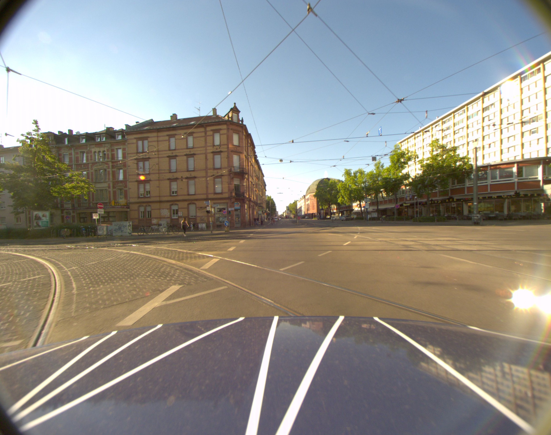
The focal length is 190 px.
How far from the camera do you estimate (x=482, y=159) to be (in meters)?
27.7

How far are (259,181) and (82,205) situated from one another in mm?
35048

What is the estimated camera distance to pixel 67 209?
3286 centimetres

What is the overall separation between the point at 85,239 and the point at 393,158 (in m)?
49.3

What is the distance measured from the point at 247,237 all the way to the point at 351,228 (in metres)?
7.98

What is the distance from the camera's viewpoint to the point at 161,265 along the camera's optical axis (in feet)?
22.4

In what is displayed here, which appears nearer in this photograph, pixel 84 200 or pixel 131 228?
pixel 131 228

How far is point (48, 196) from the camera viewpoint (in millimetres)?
24868

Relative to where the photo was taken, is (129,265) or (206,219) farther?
(206,219)

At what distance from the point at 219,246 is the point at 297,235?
4.87m

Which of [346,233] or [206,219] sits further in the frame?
[206,219]

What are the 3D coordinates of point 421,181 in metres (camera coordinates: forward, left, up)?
(34.07, -25.51, 6.67)

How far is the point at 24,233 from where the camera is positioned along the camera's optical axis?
784 inches

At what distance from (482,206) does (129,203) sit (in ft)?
180

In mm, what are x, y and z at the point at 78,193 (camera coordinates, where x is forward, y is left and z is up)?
(29250, 29953, 3901)

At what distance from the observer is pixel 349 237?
768 cm

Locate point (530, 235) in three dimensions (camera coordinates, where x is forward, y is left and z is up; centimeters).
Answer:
(659, -865, -55)

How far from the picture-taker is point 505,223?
1051cm

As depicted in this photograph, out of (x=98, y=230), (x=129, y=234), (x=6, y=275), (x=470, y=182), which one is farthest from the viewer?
(x=470, y=182)

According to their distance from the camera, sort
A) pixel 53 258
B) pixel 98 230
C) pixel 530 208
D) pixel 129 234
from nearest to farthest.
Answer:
pixel 53 258
pixel 98 230
pixel 129 234
pixel 530 208

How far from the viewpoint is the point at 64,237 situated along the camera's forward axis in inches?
802

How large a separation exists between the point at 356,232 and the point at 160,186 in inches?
1322

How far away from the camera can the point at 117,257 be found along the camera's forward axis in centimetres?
867
